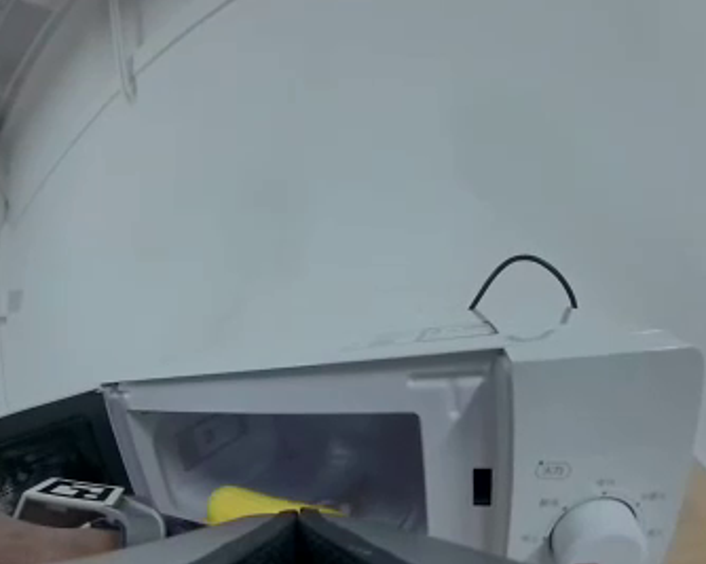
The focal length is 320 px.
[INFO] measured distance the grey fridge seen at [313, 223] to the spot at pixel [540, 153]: no grey fridge in view
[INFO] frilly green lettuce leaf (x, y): frilly green lettuce leaf not found
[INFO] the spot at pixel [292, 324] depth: 763 mm
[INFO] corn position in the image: [250, 503]
